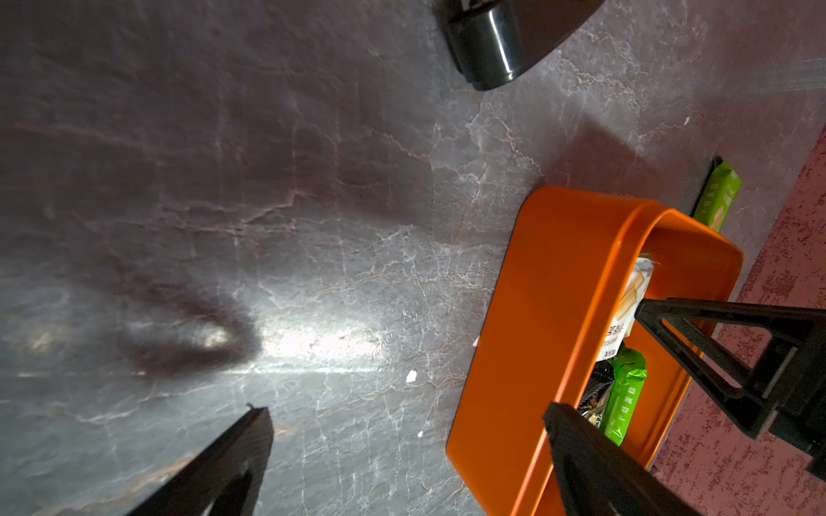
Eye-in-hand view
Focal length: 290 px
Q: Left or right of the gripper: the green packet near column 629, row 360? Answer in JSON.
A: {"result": "right"}
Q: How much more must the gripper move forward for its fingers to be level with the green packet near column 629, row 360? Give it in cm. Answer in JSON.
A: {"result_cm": 11.4}
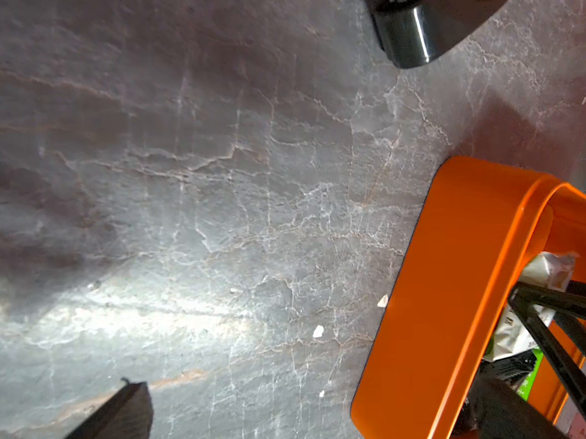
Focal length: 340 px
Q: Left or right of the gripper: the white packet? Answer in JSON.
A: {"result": "right"}
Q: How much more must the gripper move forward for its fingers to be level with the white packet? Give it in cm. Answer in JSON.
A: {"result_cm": 11.5}
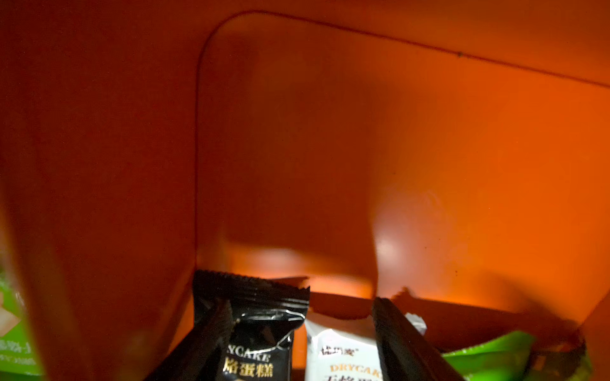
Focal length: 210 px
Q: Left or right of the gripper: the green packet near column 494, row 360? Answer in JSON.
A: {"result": "right"}
